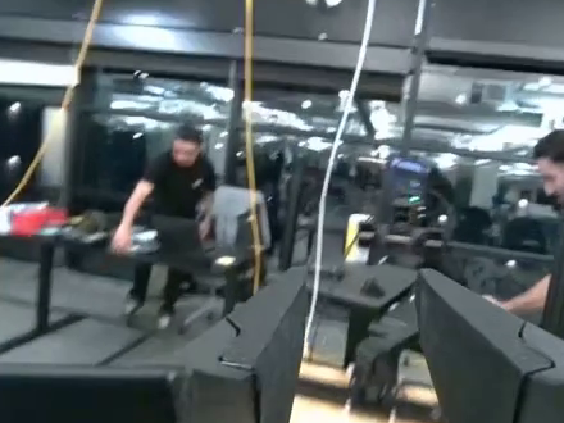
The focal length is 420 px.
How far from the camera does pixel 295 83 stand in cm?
400.6

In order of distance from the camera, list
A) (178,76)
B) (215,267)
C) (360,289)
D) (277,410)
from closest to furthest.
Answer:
(277,410), (360,289), (215,267), (178,76)

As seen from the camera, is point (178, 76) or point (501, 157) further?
point (178, 76)

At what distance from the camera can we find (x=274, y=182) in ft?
13.57

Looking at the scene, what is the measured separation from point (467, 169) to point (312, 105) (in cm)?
159.0

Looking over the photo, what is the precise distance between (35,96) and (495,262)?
495.6cm

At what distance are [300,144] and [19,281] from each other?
310.1 centimetres

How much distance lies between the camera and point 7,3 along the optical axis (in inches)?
178.77

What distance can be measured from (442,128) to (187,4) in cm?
273.5

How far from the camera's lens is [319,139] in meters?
4.01

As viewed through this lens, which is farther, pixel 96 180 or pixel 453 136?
pixel 96 180

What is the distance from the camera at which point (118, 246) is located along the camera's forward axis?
2.70 metres

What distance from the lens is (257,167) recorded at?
417.9 cm

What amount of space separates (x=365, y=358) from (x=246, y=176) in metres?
3.34

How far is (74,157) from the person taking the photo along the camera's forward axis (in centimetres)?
459.0

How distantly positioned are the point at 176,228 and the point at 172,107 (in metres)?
2.00

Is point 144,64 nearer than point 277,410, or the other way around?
point 277,410

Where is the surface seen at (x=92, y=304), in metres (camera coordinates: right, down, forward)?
(-1.678, 0.830, 3.858)

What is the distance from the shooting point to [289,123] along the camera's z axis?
407.8 centimetres

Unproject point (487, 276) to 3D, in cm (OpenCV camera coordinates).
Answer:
(189.8, 59.8, 365.7)

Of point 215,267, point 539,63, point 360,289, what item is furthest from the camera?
point 539,63

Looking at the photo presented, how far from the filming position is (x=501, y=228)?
11.919 ft

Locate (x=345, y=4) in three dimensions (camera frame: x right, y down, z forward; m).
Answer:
(0.585, -1.903, 3.766)
